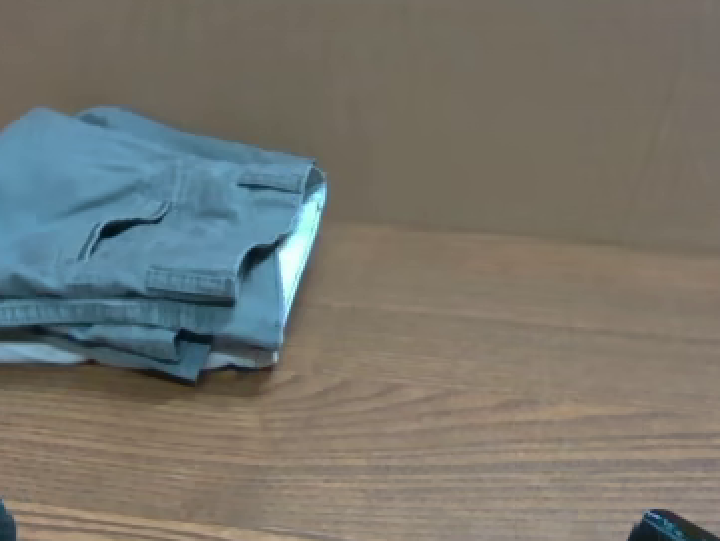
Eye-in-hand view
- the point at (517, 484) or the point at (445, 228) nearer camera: the point at (517, 484)
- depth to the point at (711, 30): 20.8 inches
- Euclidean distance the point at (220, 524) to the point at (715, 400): 12.3 inches
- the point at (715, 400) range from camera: 16.2 inches
